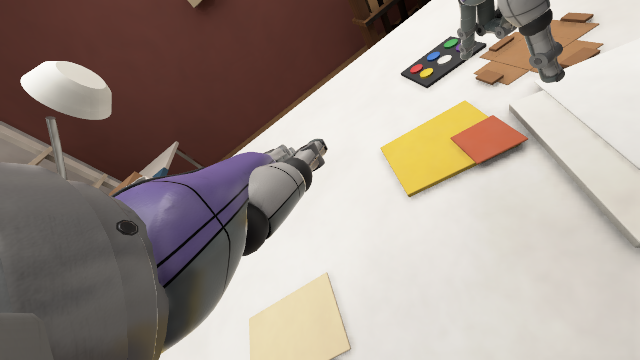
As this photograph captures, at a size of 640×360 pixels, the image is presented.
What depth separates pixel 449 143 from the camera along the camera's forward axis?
1.587 feet

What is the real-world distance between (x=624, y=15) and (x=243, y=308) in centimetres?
102.5

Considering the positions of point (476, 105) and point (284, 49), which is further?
point (284, 49)

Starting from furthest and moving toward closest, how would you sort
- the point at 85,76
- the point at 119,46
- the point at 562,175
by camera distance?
the point at 119,46 > the point at 85,76 > the point at 562,175

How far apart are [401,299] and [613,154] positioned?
37.5 centimetres

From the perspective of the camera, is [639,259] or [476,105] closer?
[639,259]

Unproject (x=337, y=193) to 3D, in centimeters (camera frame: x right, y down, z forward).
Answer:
(4.6, 3.6, 59.4)

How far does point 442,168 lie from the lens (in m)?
0.460

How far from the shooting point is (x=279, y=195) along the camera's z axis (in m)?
0.099

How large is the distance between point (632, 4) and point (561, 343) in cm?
67.3

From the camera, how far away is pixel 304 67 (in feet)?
8.869

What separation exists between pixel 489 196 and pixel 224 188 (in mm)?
459

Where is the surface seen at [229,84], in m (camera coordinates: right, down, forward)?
(-1.049, -1.107, 2.602)

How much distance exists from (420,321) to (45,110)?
12.055ft

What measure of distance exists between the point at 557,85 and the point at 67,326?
0.647 meters

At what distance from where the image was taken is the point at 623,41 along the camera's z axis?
0.421 m

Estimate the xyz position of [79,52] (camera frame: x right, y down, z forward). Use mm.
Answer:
(-2252, -1194, 2103)

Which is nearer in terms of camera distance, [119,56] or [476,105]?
[476,105]

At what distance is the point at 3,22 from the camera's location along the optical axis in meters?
1.870

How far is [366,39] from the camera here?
2.073 meters

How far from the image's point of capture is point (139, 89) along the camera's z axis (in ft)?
7.884

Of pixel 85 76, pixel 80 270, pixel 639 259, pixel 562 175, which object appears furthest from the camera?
pixel 85 76

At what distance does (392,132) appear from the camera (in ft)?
2.009
